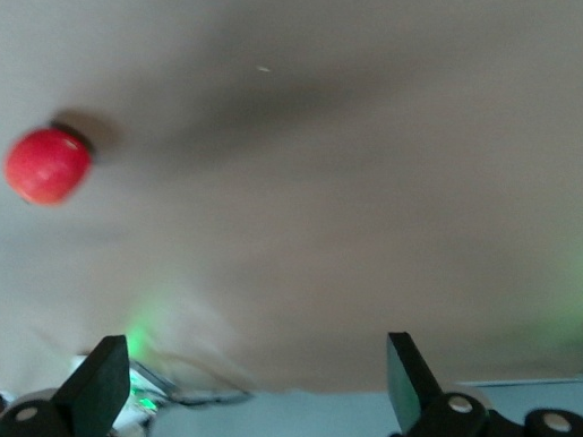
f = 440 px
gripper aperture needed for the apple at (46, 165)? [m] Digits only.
0.074
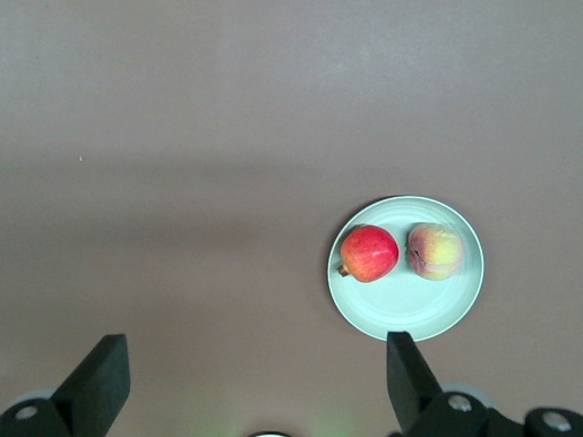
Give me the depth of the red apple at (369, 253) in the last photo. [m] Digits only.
0.558
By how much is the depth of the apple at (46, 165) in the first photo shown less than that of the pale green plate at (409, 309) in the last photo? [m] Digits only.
0.242
